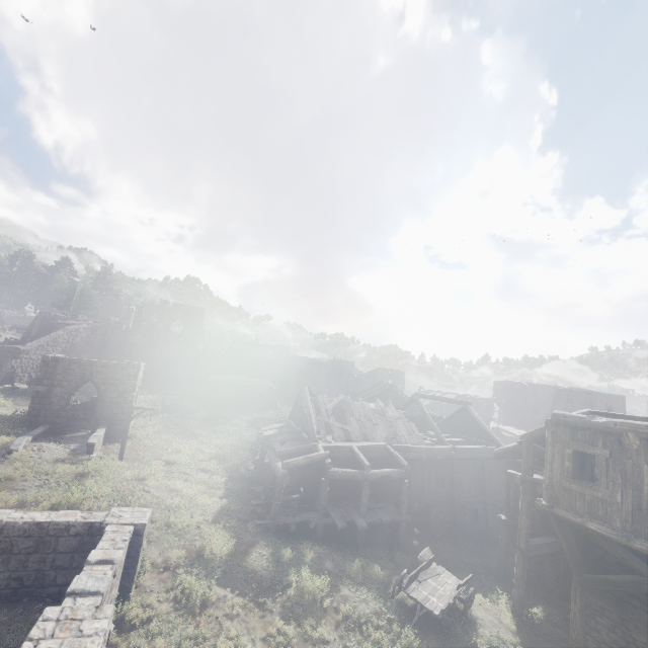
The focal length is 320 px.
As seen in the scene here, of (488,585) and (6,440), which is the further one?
(6,440)

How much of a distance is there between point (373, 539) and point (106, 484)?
45.8ft

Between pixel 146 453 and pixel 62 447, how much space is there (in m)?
4.91

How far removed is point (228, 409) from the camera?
124 feet

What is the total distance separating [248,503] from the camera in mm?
18031

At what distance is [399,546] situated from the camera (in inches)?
674

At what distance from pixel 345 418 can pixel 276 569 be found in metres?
10.4

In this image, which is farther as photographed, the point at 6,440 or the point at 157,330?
the point at 157,330

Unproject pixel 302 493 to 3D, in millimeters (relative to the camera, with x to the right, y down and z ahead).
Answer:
(-1284, 10003, 19109)

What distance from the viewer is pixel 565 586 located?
15.7 m

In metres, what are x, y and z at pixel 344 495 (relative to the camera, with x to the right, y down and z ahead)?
(1.21, 10.04, 18.95)

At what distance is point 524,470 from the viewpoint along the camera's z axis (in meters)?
13.8

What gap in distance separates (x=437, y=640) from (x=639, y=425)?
32.1ft

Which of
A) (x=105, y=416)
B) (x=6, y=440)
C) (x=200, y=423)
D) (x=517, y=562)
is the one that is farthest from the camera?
(x=200, y=423)

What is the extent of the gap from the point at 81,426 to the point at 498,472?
3100 cm

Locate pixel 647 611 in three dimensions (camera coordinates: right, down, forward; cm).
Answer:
(978, 868, 980)

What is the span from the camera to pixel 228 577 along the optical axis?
12.2 m

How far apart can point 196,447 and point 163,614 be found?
17.1 meters

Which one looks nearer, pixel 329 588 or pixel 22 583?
pixel 22 583

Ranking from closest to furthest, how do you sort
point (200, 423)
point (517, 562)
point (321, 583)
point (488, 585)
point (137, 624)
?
point (137, 624) < point (321, 583) < point (517, 562) < point (488, 585) < point (200, 423)

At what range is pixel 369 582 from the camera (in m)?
13.2

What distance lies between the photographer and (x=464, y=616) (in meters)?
12.3

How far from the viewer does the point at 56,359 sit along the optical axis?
22672 mm
